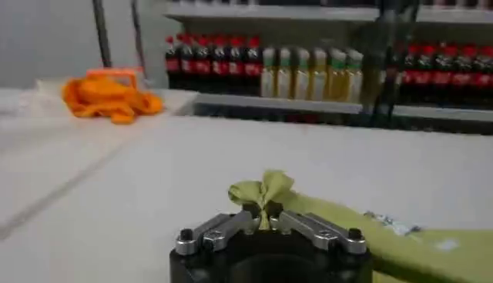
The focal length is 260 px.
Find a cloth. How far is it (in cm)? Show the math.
Position in the image: (96, 96)
Edge pixels: (63, 91), (161, 109)
Span in the image = sqrt((161 - 63)**2 + (109 - 91)**2) = 100 px
Real span ~ 24.1 cm
Depth = focal length * real span / span in the image = 260 * 24.1 / 100 = 62.7 cm
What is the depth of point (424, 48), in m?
1.001
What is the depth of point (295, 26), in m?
1.253
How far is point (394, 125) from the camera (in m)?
1.248
